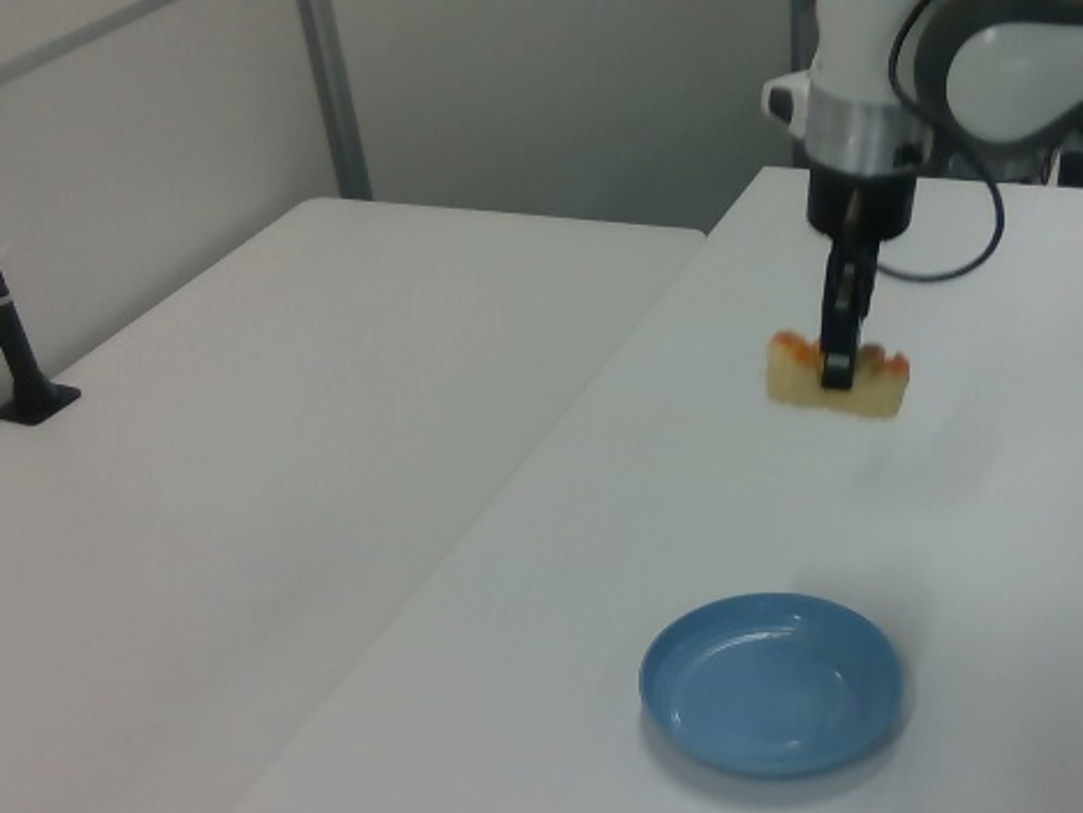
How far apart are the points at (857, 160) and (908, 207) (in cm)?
6.4
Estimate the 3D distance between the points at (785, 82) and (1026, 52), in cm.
23.6
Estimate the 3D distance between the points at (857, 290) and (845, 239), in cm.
4.2
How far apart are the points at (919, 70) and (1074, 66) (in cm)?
9.0
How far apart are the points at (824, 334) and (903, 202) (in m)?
0.105
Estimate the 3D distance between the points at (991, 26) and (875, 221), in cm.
19.9
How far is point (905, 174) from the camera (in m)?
0.965
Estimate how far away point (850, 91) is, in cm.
90.5
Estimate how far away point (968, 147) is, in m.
0.834
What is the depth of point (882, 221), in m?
0.966
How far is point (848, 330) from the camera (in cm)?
99.5
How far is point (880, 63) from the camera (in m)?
0.890
